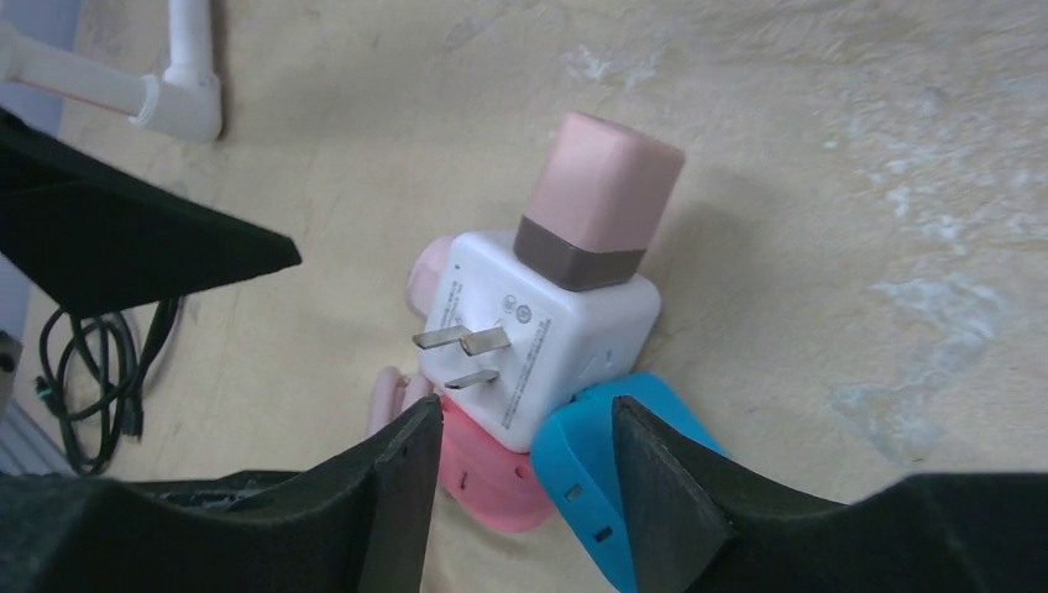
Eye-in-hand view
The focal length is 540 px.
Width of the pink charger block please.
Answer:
3.8 centimetres
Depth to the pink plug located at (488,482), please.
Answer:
16.2 centimetres
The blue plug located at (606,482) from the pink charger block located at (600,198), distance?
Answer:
7.4 centimetres
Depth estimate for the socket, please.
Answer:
15.2 centimetres
